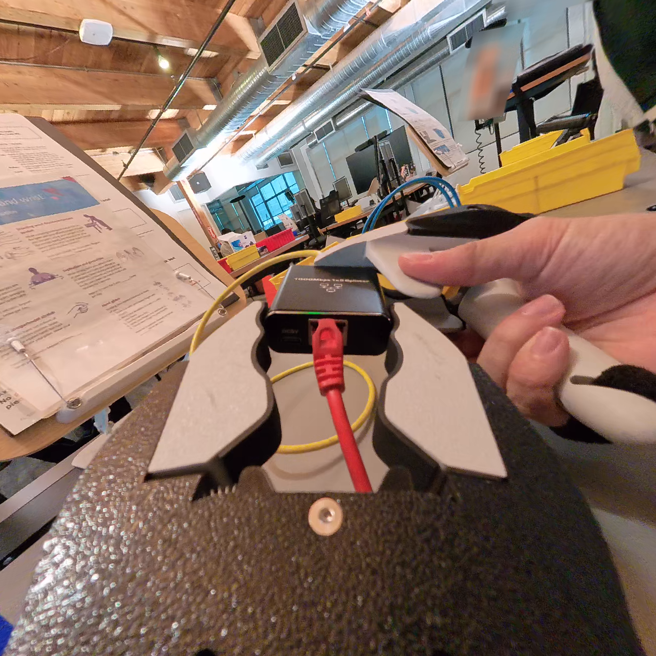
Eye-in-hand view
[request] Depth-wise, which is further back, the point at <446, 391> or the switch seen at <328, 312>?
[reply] The switch seen at <328, 312>
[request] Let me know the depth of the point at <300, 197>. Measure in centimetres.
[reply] 346.0 centimetres
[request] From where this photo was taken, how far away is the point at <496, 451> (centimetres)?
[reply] 6.4 centimetres
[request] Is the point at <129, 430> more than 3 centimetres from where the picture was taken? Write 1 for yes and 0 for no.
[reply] 1
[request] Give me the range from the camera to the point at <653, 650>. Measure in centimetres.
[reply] 9.6 centimetres
